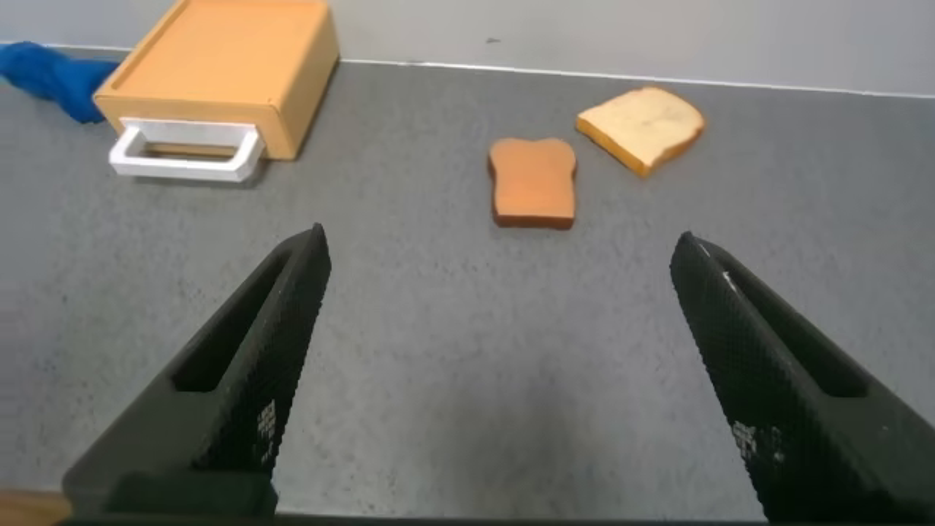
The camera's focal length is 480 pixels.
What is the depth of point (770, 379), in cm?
8.3
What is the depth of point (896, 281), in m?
0.460
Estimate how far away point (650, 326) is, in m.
0.427
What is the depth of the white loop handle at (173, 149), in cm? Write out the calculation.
Physical size ≈ 15.1 cm
Endpoints: (115, 146), (260, 154)
Size in pixels = sqrt((260 - 115)^2 + (154 - 146)^2) = 145 px
Distance = focal length * physical size / size in pixels = 480 * 15.1 / 145 = 50.0 cm
